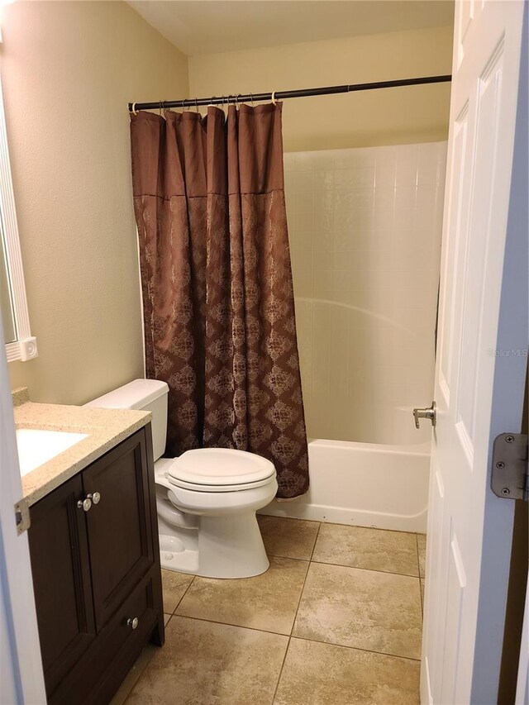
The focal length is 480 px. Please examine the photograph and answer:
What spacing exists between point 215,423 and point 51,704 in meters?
1.33

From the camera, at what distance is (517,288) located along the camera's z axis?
24.1 inches

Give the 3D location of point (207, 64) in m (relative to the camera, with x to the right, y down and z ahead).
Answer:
(-0.33, -1.67, 2.79)

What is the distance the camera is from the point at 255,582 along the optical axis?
200cm

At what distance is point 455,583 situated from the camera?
3.01 ft

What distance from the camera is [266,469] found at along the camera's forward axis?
1989 mm

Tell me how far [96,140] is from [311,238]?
1.38 metres

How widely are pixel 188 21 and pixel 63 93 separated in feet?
3.10

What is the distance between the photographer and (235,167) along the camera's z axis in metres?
2.12

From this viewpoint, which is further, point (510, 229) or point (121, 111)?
point (121, 111)

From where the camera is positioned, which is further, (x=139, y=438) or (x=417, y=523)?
(x=417, y=523)

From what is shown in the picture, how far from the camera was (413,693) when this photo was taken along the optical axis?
149 cm

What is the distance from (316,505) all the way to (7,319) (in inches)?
64.9

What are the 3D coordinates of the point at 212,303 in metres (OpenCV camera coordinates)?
(-0.24, -0.23, 2.23)

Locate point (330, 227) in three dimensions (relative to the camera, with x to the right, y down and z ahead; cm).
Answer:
(40, -75, 290)

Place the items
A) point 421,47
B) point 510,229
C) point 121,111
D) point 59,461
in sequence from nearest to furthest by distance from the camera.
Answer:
point 510,229 < point 59,461 < point 121,111 < point 421,47

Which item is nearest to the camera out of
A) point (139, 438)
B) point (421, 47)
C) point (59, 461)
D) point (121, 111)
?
point (59, 461)

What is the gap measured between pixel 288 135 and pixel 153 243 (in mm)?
1189

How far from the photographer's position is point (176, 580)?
2031 millimetres

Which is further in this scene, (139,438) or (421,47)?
(421,47)

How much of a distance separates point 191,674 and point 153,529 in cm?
48

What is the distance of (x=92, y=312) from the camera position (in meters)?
1.99

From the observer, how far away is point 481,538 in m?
0.69
